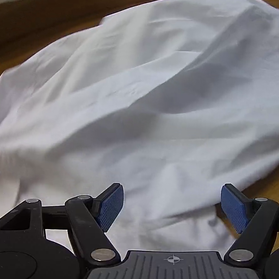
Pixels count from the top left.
### In three-dimensional space, how far apart are the white shirt near 176,100 and pixel 98,89 in millimetres?
approximately 83 mm

### Pixel 42,218: less than 100 mm from camera? Answer yes or no.
yes

### Work out how far the white shirt near 176,100 is from the camera's viewpoint. (Unit: millimetres)
approximately 239 mm

